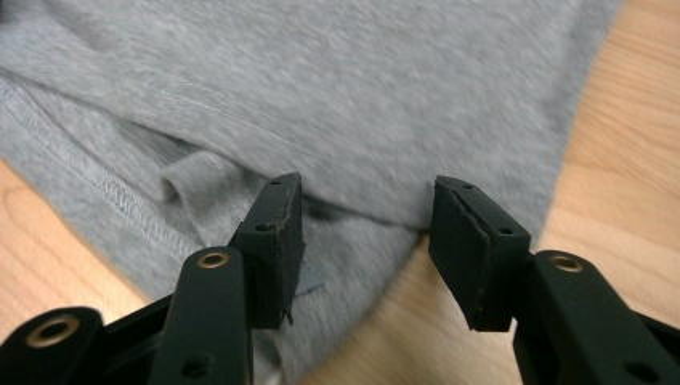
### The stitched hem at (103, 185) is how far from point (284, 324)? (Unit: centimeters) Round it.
7

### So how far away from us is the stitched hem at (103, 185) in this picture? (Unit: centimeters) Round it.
10

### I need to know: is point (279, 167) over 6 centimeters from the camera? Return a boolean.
True

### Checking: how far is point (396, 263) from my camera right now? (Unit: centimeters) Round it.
9

